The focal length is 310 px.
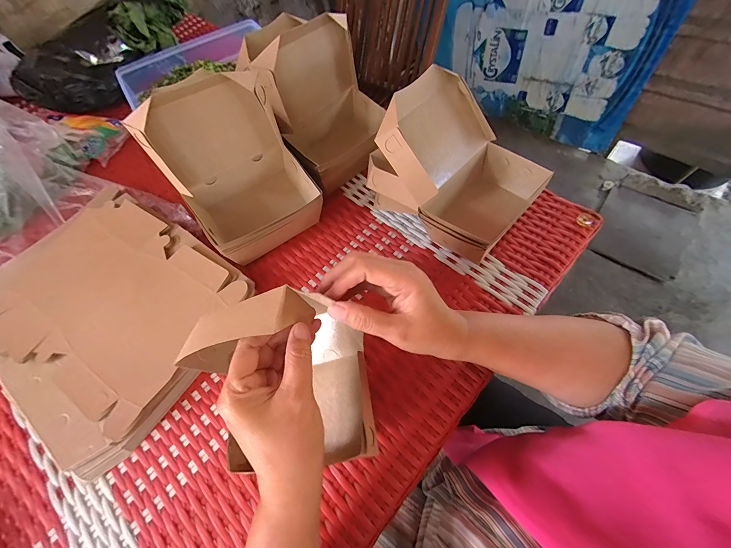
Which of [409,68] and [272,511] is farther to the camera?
[409,68]

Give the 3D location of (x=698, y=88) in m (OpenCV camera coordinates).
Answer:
(1.263, -0.705, 1.166)

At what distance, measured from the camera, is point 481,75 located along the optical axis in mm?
1407

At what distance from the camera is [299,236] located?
43.7 cm

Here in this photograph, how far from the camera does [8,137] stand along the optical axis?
467 millimetres

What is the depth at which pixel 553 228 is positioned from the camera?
1.343ft

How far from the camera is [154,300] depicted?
379 millimetres

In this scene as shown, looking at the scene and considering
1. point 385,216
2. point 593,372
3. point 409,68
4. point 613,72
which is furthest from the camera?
point 613,72

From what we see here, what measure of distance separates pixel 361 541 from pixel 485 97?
1750mm

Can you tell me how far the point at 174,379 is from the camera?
1.112 ft

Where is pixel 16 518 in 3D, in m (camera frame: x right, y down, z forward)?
(-0.341, 0.240, 0.300)

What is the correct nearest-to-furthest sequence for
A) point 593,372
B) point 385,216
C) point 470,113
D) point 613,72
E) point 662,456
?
point 662,456 < point 593,372 < point 470,113 < point 385,216 < point 613,72

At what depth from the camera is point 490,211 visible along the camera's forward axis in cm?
41.0

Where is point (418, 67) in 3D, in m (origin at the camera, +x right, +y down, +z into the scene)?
(0.171, -0.669, 0.995)

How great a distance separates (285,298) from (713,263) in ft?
5.823

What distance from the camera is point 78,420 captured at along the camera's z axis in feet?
1.047

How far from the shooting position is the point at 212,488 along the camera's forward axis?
301mm

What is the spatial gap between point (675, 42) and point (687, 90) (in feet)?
0.636

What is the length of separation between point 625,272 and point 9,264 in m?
1.682

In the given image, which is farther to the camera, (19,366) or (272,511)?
(19,366)

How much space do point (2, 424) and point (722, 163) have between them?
6.915 ft

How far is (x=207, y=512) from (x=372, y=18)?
51.02 inches

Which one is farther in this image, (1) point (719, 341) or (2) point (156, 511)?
(1) point (719, 341)
